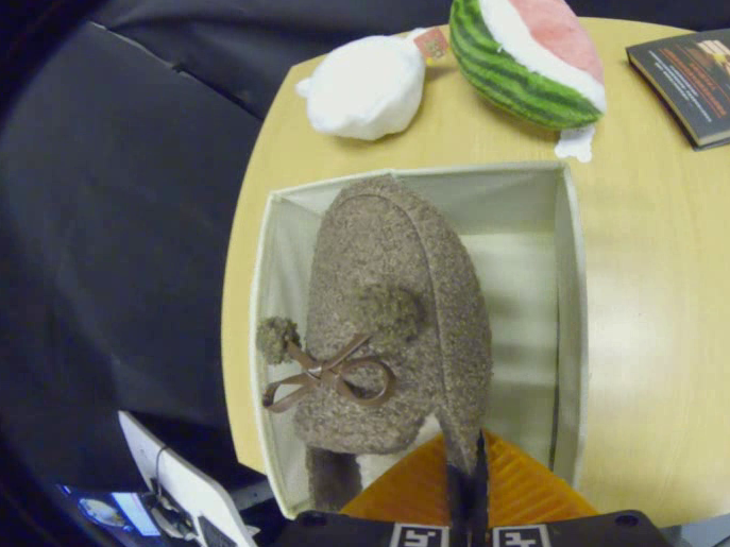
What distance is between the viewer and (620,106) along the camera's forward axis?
0.856 feet

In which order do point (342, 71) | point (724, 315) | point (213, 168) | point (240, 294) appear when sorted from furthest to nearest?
point (213, 168) → point (240, 294) → point (342, 71) → point (724, 315)

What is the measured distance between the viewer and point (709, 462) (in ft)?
0.49

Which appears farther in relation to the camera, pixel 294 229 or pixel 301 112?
pixel 301 112

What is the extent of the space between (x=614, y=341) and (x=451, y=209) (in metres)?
0.20

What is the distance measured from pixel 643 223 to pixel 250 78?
0.90 meters

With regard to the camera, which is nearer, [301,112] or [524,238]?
[524,238]

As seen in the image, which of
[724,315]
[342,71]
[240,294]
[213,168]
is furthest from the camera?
[213,168]

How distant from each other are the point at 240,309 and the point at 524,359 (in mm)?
404

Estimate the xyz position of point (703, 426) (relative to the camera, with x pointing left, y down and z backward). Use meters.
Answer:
(-0.298, 0.172, -0.166)

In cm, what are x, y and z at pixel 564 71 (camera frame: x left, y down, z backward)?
(-14.8, -20.5, -20.6)

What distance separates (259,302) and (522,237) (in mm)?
223

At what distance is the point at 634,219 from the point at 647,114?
0.528 ft

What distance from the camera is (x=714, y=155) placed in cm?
19.5

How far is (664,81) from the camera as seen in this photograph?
7.88 inches

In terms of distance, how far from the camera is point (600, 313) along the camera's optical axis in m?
0.25

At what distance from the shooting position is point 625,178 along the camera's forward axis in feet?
0.82

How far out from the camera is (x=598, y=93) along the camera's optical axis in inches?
8.20

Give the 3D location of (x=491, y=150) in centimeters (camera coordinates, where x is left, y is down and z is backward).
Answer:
(-12.7, -15.5, -33.0)

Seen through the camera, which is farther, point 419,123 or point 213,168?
point 213,168

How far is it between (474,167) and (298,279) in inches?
6.20

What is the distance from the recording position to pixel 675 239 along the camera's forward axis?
217 mm

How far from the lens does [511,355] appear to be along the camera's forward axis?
0.875 feet
